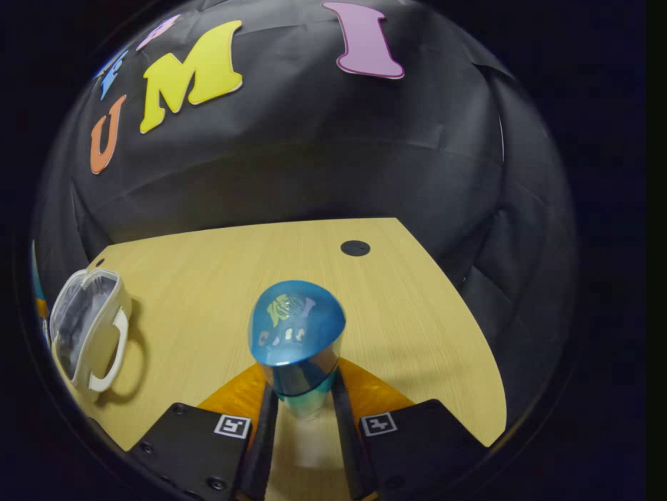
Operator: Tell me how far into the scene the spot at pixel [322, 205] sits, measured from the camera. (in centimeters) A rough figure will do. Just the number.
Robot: 65
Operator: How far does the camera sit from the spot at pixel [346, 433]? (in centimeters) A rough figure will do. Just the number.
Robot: 7
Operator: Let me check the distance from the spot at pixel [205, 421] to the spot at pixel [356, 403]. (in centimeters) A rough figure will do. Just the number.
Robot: 7
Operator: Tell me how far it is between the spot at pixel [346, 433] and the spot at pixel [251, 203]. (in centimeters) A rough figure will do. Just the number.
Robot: 65
